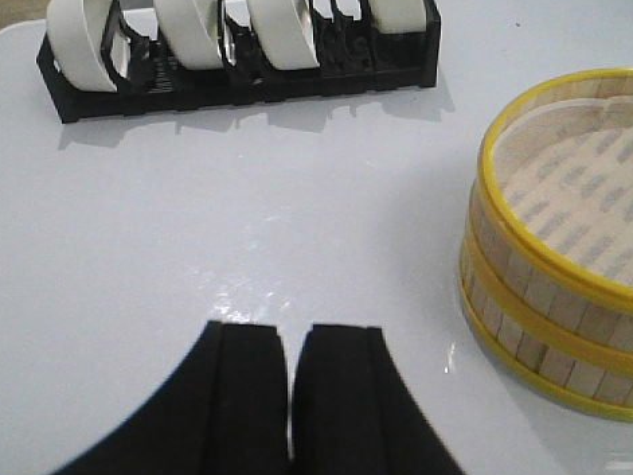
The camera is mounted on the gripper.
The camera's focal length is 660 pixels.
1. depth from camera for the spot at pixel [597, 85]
The camera sees the spot at pixel [597, 85] at a depth of 0.501 meters.
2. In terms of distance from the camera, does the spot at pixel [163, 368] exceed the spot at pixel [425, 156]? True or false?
false
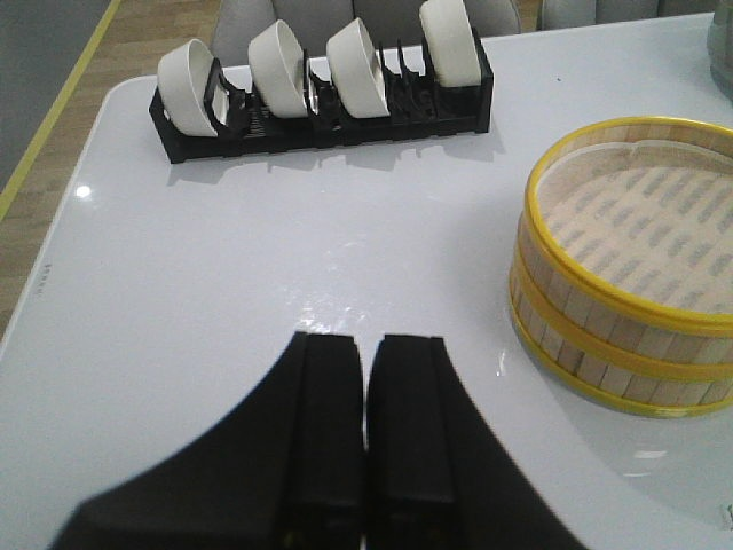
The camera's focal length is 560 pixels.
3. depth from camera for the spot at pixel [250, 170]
The camera sees the spot at pixel [250, 170] at a depth of 0.690 meters.
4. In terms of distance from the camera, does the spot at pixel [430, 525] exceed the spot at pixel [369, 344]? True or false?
false
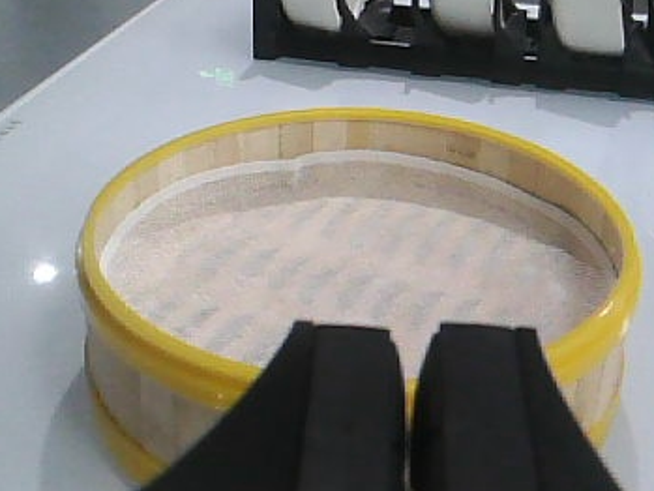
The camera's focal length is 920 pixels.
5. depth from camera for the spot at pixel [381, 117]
The camera sees the spot at pixel [381, 117] at a depth of 0.474 meters.
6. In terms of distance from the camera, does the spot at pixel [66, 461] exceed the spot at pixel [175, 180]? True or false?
false
